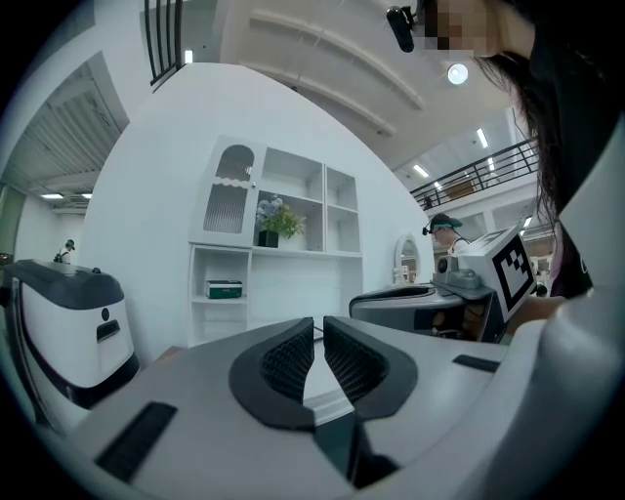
The estimated depth of the point at 221,284 from the camera is 0.61 m.
Measured from the camera, the point at 339,226 is 1.19 m away.
Of the point at 229,292 and the point at 196,135, the one in front from the camera's view is the point at 229,292.
For the point at 352,158 versus the point at 196,217, closer to the camera is the point at 196,217.
The distance between the camera and the point at 189,326 comes out to 0.51 m.
